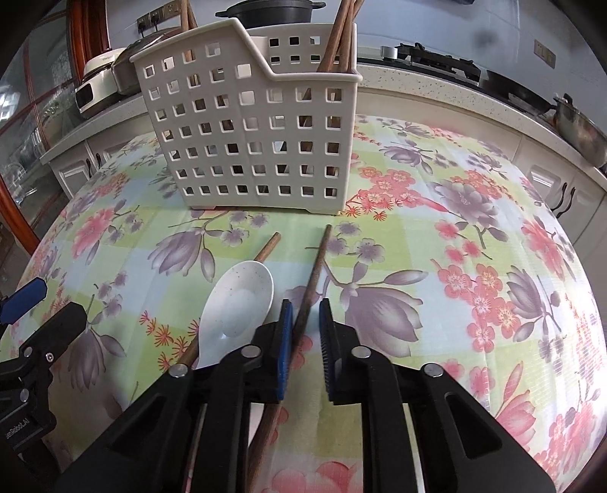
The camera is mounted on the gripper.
camera-to-white spoon at column 235, row 303 distance (mm) = 118
depth reading for point column 494, row 245 (mm) = 161
3D distance between the white perforated utensil caddy at column 250, row 128 and the wooden chopstick at column 314, row 273 (mm) = 103
est. distance point column 371, row 296 to the white spoon at column 235, row 303 (mm) = 80
the white perforated utensil caddy at column 250, row 128 depth (mm) = 133
estimated depth of the wooden chopstick at column 314, row 273 (mm) = 150
